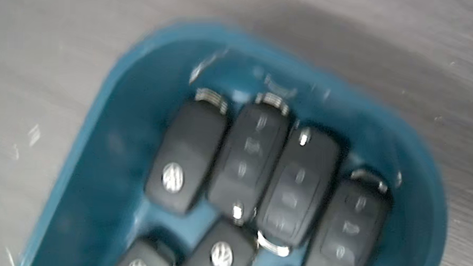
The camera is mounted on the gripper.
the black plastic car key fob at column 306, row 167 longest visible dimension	0.070 m
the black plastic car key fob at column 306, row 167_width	0.030 m
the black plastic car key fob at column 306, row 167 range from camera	0.191 m
